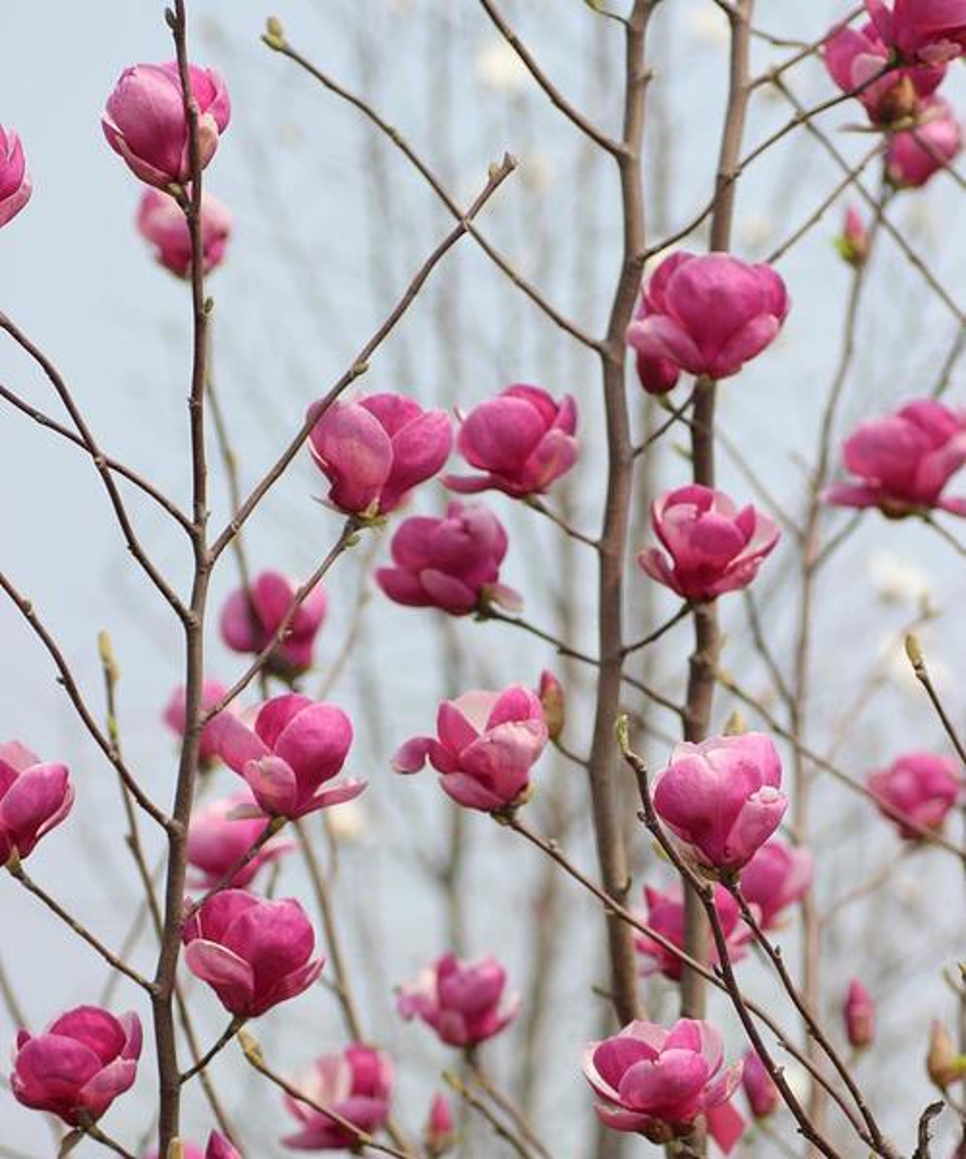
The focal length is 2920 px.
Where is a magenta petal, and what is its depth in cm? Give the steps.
Pixel: (352, 454)
Opposite edges: (342, 404), (364, 510)
Apparent size = sqrt((364 - 342)**2 + (510 - 404)**2) = 108 px
True size ~ 5.8 cm
Depth = focal length * true size / apparent size = 2920 * 5.8 / 108 = 156.8 cm
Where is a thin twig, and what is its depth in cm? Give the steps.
Pixel: (362, 356)
Opposite edges: (211, 557), (512, 159)
Apparent size = sqrt((512 - 211)**2 + (557 - 159)**2) = 499 px
True size ~ 26.9 cm
Depth = focal length * true size / apparent size = 2920 * 26.9 / 499 = 157.4 cm
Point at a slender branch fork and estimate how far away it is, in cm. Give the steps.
Pixel: (677, 955)
Opposite edges: (499, 819), (862, 1125)
Apparent size = sqrt((862 - 499)**2 + (1125 - 819)**2) = 475 px
True size ~ 24.8 cm
Depth = focal length * true size / apparent size = 2920 * 24.8 / 475 = 152.5 cm
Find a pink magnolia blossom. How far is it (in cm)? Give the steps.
Pixel: (704, 317)
Opposite edges: (636, 350), (781, 281)
Apparent size = sqrt((781 - 636)**2 + (350 - 281)**2) = 161 px
True size ~ 9.5 cm
Depth = focal length * true size / apparent size = 2920 * 9.5 / 161 = 172.3 cm
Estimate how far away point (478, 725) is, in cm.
161.3
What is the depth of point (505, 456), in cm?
180.4
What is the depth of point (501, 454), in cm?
180.3
